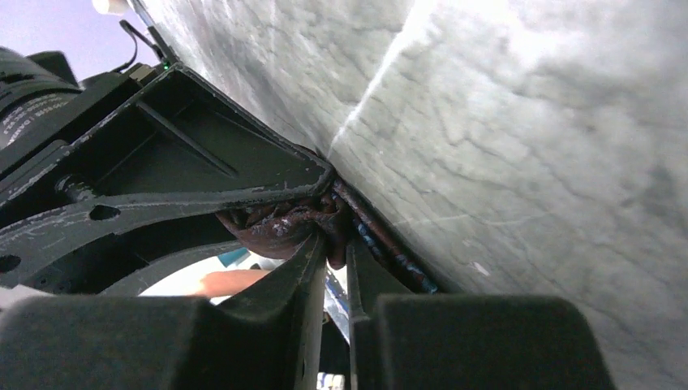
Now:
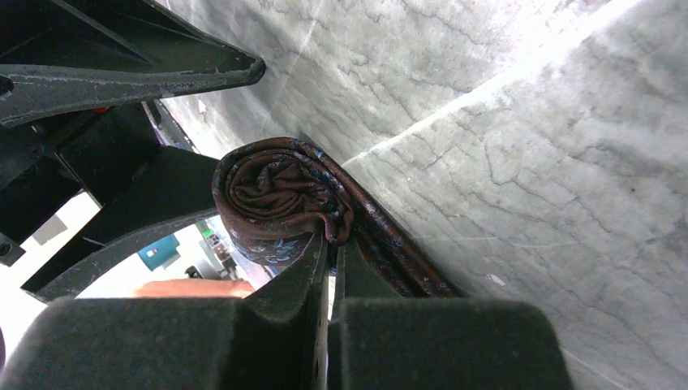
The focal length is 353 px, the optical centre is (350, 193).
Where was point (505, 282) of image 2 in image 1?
[489, 271]
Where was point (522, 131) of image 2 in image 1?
[460, 68]
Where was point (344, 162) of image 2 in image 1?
[331, 143]
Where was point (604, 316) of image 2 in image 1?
[595, 314]
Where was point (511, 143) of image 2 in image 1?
[453, 88]
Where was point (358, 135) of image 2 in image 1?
[333, 108]
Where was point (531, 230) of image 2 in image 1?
[497, 201]
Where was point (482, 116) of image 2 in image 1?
[420, 59]
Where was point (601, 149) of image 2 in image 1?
[542, 75]
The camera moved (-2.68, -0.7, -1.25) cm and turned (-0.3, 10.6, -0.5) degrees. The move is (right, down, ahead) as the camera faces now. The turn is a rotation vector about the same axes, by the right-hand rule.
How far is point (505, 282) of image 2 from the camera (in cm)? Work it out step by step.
In image 1: (489, 271)
Lens distortion: small
With the camera's turn undone = (489, 271) rotated by (0.3, -10.6, 0.5) degrees = (417, 266)
Parallax in x = 417 - 505 = -88 px
Pixels from centre = 417 - 350 = 67 px
Depth = (focal length * move right - pixels from centre * move ahead) / parallax = (353 * (-2.68) - 67 * (-1.25)) / (-88) = (-946.04 - (-83.75)) / (-88) = -862.29 / (-88) = 9.8 cm
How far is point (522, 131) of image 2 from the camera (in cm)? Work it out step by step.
In image 1: (460, 68)
Lens distortion: small
With the camera's turn undone = (460, 68) rotated by (0.3, -10.6, 0.5) degrees = (393, 71)
Parallax in x = 393 - 522 = -129 px
Pixels from centre = 393 - 350 = 43 px
Depth = (focal length * move right - pixels from centre * move ahead) / parallax = (353 * (-2.68) - 43 * (-1.25)) / (-129) = (-946.04 - (-53.75)) / (-129) = -892.29 / (-129) = 6.9 cm
